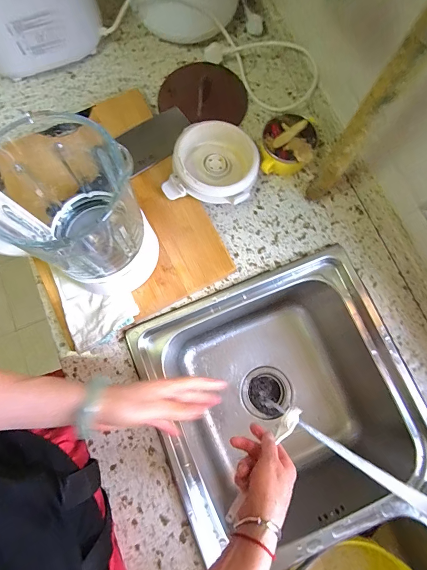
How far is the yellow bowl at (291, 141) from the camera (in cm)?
56.4
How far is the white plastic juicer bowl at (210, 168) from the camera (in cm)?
55.4
